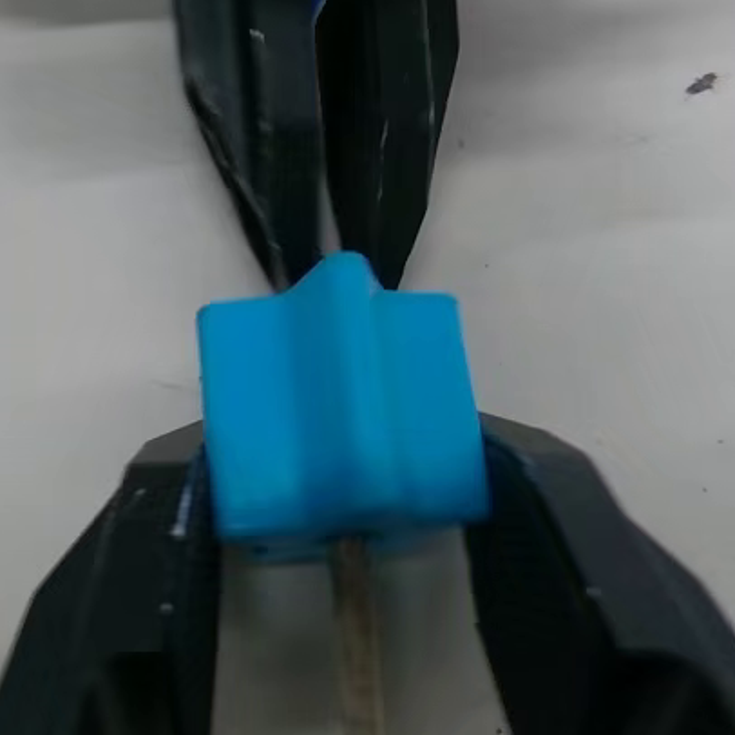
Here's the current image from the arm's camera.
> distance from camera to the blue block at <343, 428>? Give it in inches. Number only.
2.9
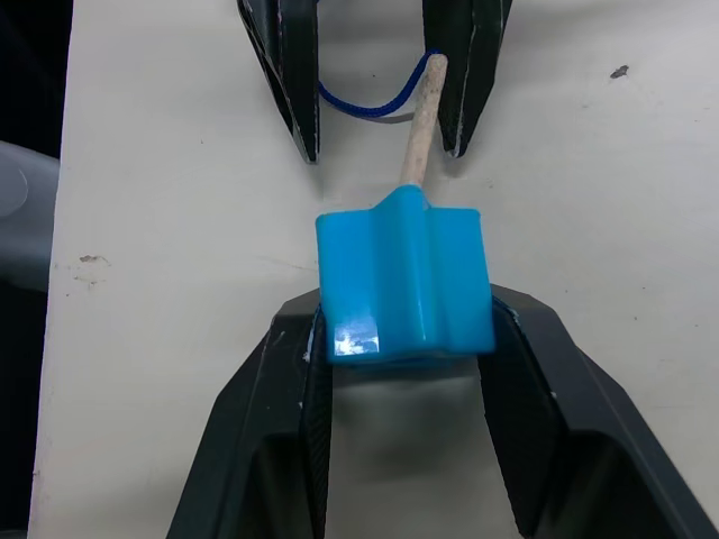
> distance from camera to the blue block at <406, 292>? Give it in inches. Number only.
2.9
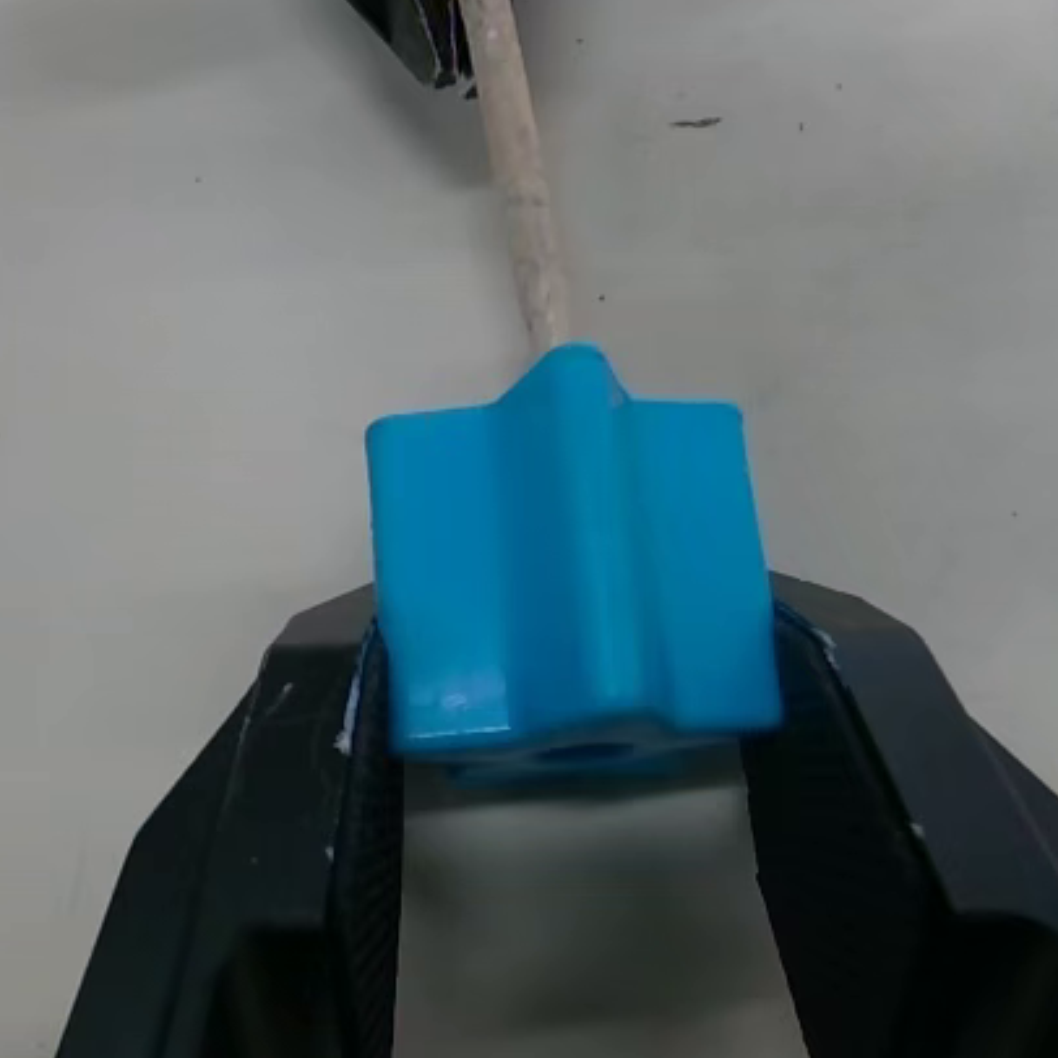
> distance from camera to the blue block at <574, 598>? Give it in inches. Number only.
2.9
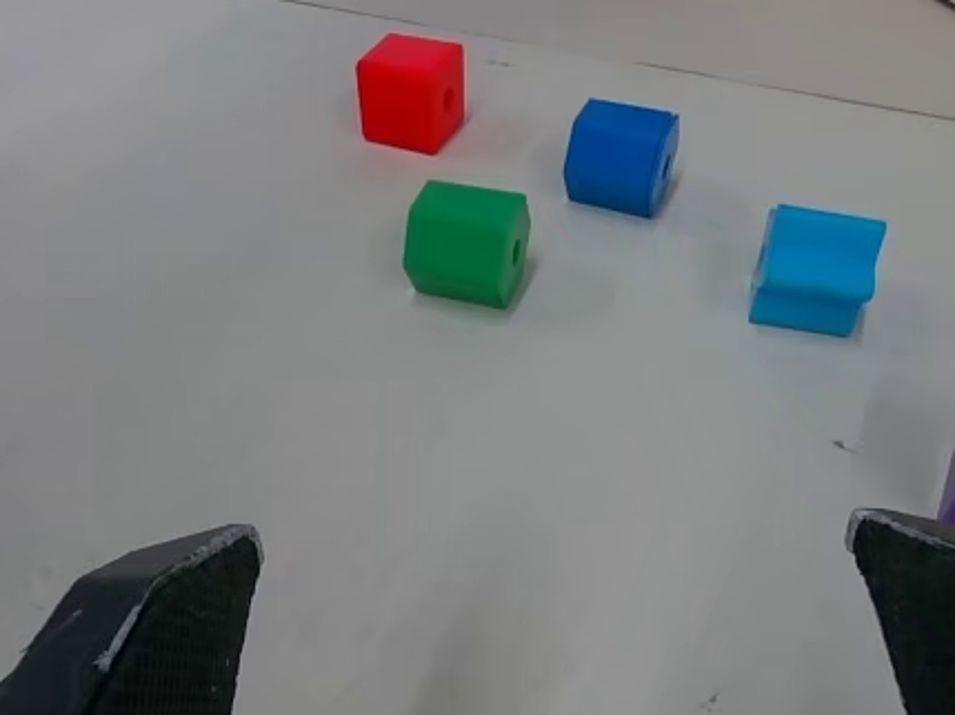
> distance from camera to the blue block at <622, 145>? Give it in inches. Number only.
10.9
